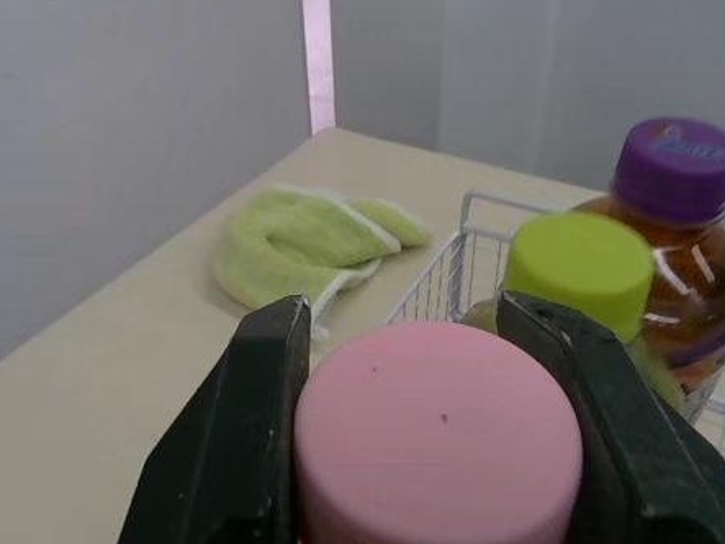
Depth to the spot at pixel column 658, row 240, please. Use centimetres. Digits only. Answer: 18.2
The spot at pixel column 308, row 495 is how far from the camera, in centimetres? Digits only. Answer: 6.6
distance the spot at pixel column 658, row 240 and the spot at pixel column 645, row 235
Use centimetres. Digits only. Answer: 0.4
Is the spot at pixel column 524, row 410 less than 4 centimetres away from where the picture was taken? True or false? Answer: false
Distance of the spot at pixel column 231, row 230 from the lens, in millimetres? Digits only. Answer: 585
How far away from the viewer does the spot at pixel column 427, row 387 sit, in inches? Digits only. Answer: 2.9
